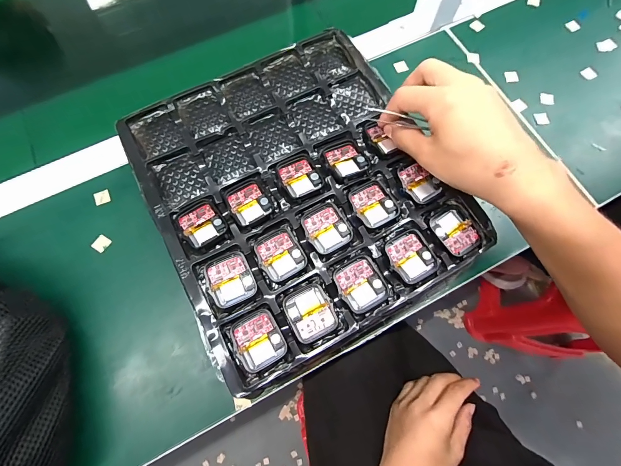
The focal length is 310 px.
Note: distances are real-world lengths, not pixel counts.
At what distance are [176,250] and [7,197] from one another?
114.5 centimetres

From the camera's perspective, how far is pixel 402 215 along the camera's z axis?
0.28 meters

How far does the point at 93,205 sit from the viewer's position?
345 mm

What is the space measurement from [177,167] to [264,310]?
164 millimetres

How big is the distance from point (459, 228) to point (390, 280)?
8.0 cm

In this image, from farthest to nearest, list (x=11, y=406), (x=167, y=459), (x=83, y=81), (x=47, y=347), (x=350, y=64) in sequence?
(x=83, y=81)
(x=167, y=459)
(x=350, y=64)
(x=47, y=347)
(x=11, y=406)

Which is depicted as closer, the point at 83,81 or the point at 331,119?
the point at 331,119

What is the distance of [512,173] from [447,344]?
899 mm

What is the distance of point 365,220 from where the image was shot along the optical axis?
281 mm

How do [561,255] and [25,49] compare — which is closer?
[561,255]

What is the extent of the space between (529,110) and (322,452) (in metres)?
0.50

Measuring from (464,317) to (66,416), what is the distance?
3.379 feet

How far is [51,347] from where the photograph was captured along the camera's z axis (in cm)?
27.1

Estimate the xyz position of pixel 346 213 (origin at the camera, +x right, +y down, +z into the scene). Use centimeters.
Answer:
(3.3, -1.8, 28.5)

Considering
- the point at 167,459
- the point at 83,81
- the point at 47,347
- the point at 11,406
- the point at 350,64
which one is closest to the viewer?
the point at 11,406

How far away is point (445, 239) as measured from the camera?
27.7cm

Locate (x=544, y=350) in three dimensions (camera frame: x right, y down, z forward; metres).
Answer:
(0.634, 0.318, 0.837)

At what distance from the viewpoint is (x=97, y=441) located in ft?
0.91

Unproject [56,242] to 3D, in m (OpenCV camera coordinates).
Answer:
(-0.267, 0.010, 0.324)

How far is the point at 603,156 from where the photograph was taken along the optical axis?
0.37 metres

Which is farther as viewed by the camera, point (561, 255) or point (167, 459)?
point (167, 459)

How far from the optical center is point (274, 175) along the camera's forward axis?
0.975ft

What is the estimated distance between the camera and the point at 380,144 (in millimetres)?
309
